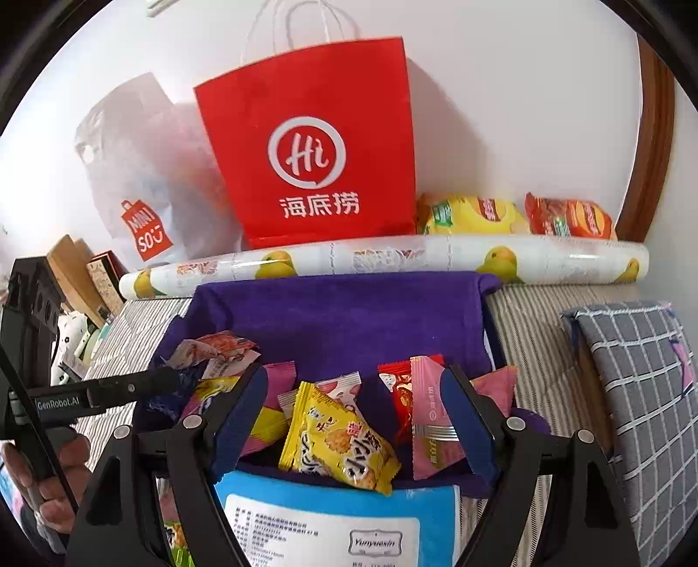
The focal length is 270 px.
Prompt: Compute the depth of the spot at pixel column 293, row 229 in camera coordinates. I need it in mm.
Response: 325mm.

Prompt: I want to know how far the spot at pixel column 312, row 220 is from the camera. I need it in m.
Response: 0.313m.

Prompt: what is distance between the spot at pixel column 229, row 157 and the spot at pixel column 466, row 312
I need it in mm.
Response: 307mm.

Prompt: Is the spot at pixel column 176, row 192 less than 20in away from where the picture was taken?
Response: Yes.

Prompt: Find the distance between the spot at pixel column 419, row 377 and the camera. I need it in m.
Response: 0.156m.

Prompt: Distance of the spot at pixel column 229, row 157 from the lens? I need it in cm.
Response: 25.4cm.

